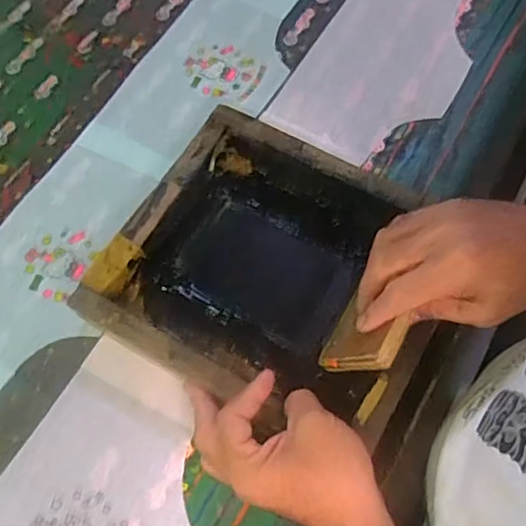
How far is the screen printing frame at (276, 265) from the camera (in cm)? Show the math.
Edges: (93, 255), (416, 405)
True size ~ 32.6 cm
Apparent size = sqrt((416 - 93)**2 + (405 - 255)**2) = 356 px
Focal length ~ 580 px
Distance = focal length * true size / apparent size = 580 * 32.6 / 356 = 53.1 cm
